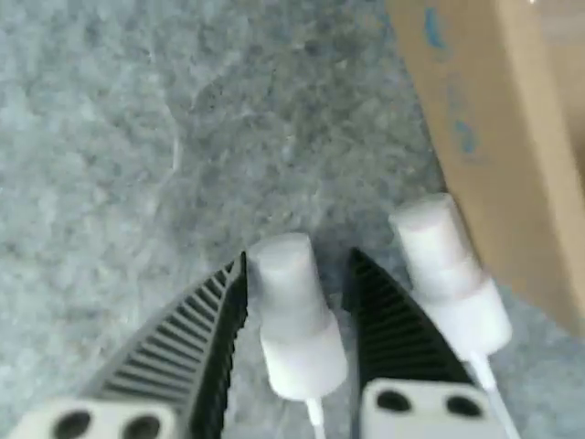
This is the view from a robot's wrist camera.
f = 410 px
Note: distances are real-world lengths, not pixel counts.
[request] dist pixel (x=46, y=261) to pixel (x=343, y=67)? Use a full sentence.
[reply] The real-world distance between pixel (x=46, y=261) and pixel (x=343, y=67) is approximately 114 millimetres.
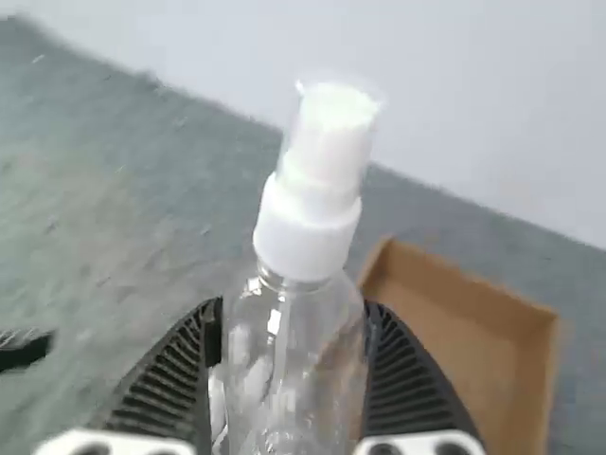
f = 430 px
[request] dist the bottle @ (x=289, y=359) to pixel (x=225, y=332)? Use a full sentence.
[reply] The real-world distance between the bottle @ (x=289, y=359) and pixel (x=225, y=332) is approximately 19 millimetres.
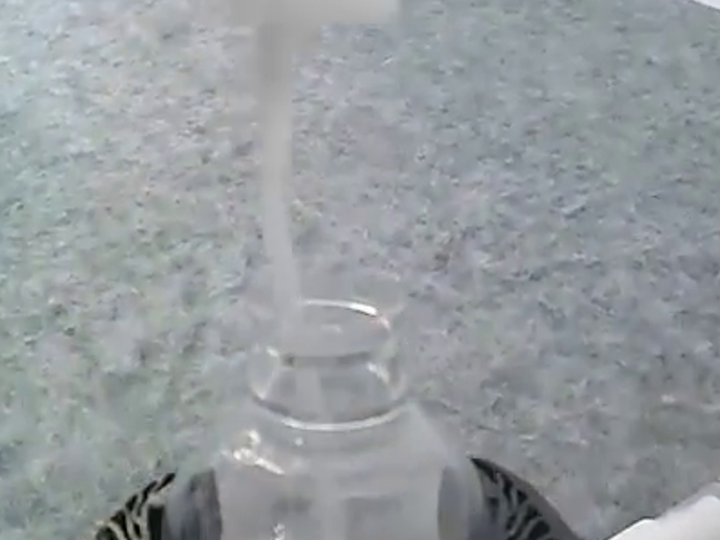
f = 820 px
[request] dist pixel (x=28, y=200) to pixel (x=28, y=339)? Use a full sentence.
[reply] The real-world distance between pixel (x=28, y=200) and pixel (x=28, y=339) is approximately 68 millimetres.
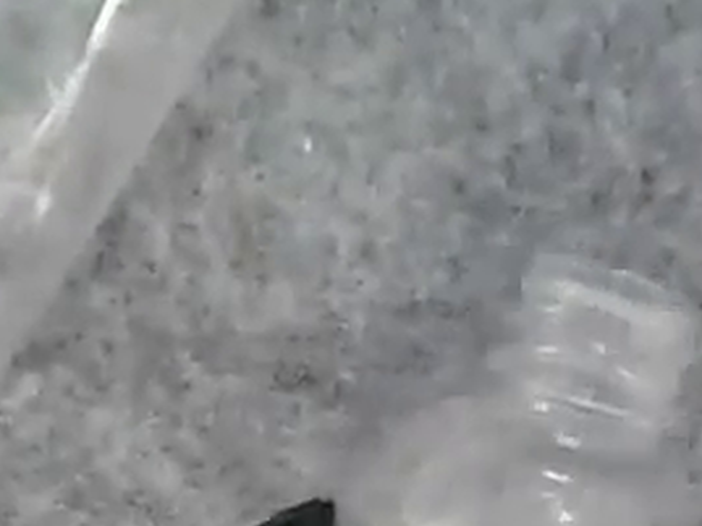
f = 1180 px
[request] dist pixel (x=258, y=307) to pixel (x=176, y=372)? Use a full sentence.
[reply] The real-world distance between pixel (x=258, y=307) and pixel (x=176, y=372) is approximately 13 millimetres.
